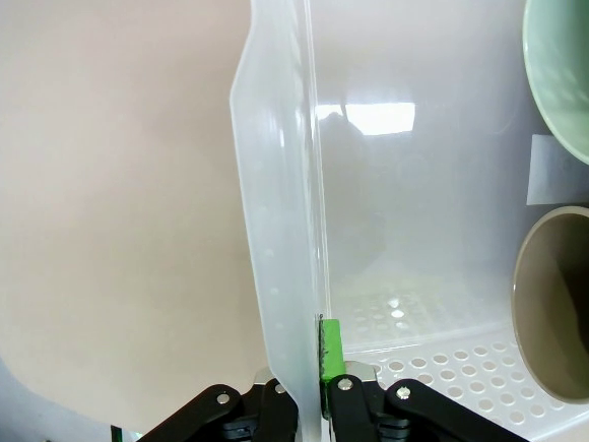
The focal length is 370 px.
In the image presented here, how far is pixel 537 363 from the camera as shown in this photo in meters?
0.17

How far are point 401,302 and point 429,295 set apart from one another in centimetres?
1.9

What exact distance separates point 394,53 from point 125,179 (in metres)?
0.18

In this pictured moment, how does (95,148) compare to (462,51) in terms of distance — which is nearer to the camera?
(462,51)

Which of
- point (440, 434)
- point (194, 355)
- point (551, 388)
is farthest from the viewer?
point (194, 355)

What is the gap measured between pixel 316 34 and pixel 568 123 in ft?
0.47

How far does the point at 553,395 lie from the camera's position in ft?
0.48

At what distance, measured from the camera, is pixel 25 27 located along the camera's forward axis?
0.637ft

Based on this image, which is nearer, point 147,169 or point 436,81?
point 436,81

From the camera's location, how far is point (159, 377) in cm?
27.8

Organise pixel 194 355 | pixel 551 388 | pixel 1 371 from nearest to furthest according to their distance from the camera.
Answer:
1. pixel 551 388
2. pixel 194 355
3. pixel 1 371

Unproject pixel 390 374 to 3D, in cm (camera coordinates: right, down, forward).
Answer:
(6.0, 9.6, 21.2)

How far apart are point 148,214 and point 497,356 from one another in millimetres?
248

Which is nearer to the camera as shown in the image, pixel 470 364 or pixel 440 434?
pixel 440 434

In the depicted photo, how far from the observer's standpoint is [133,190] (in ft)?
0.73

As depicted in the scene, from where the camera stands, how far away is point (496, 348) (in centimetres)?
21.3

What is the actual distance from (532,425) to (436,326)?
3.81 inches

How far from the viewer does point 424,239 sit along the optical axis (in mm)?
212

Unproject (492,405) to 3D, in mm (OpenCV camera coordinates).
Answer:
(113, 105, 171)

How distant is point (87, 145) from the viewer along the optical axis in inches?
8.56

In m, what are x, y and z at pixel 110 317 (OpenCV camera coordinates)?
(-0.149, 0.077, 0.265)

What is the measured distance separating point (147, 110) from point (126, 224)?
0.257ft

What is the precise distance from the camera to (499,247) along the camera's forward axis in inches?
8.35
